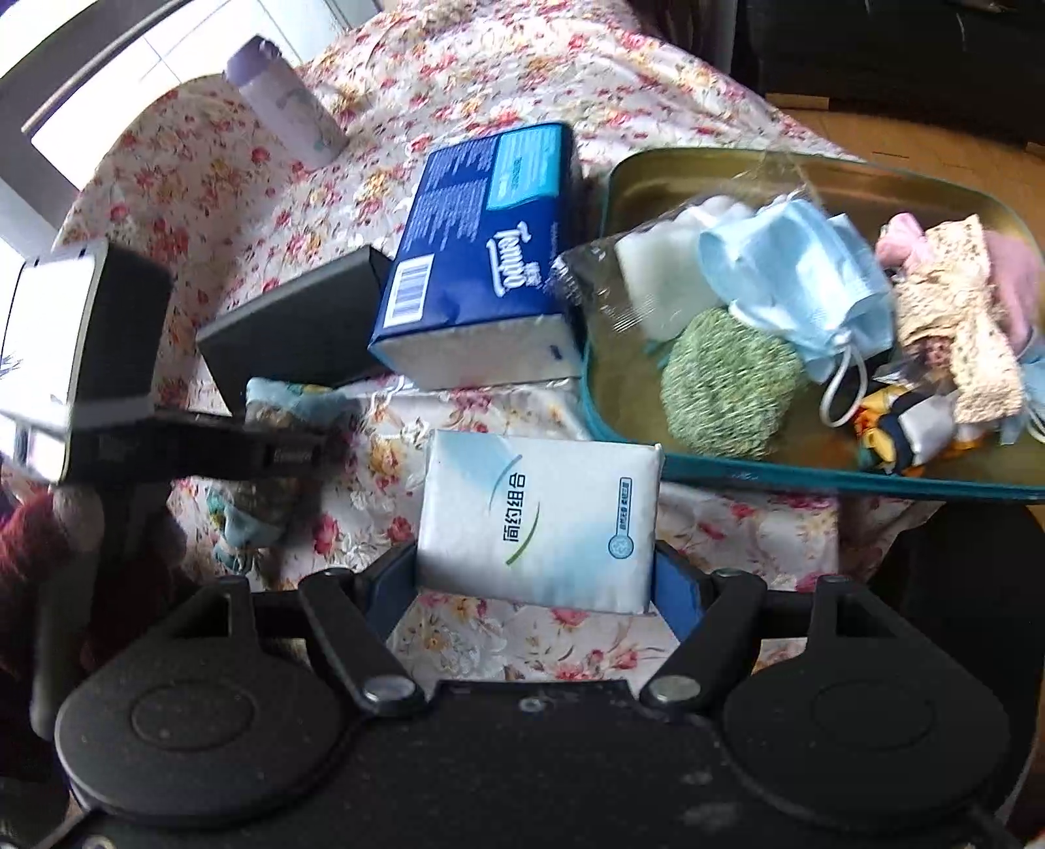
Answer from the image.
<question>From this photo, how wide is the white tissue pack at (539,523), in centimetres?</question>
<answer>Maybe 4.4 cm.</answer>
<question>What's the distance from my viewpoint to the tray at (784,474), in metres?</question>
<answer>0.174 m, roughly.</answer>
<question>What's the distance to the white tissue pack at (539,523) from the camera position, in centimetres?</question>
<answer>About 12.5 cm from the camera.</answer>
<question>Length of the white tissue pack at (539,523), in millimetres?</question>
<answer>About 62 mm, I think.</answer>
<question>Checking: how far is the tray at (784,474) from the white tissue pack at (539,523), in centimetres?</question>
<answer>Looks like 10.9 cm.</answer>
